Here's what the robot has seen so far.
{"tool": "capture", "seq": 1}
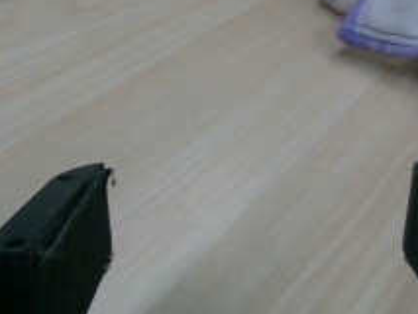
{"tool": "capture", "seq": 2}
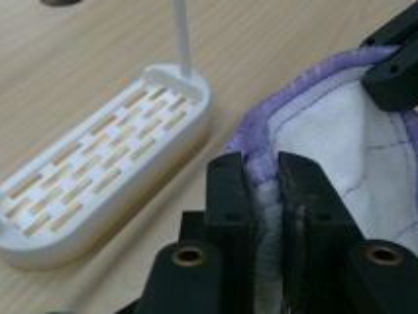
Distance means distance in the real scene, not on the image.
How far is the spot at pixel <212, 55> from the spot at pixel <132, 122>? About 10.6 cm
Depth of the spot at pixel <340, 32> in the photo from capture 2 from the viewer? About 37.5 cm
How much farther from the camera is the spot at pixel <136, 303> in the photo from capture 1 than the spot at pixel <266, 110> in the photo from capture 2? 2.3 cm
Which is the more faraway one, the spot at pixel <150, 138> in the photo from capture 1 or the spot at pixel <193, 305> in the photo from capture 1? The spot at pixel <150, 138> in the photo from capture 1
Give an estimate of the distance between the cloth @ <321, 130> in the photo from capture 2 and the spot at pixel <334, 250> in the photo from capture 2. About 5.2 cm
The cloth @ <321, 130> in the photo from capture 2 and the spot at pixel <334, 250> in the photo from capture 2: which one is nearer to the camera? The spot at pixel <334, 250> in the photo from capture 2
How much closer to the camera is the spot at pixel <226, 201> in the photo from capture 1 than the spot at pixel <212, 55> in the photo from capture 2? 19.5 cm
